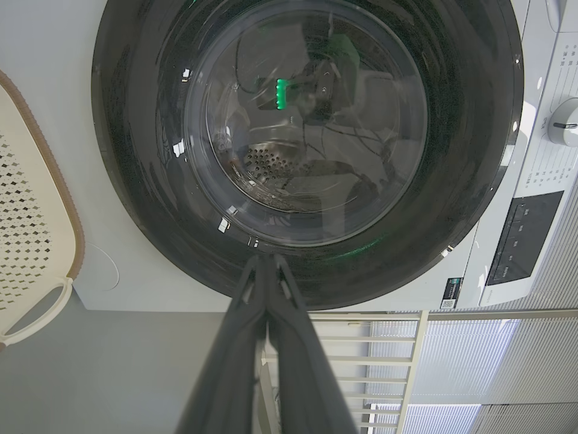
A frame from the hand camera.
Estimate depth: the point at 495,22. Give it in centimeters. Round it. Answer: Around 23 centimetres.
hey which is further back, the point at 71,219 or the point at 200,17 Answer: Farther: the point at 71,219
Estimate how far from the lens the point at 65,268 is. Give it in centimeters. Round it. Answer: About 36 centimetres from the camera.
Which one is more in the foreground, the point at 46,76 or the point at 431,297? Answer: That's the point at 46,76.
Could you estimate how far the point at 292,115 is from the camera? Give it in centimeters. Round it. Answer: Looks like 34 centimetres.
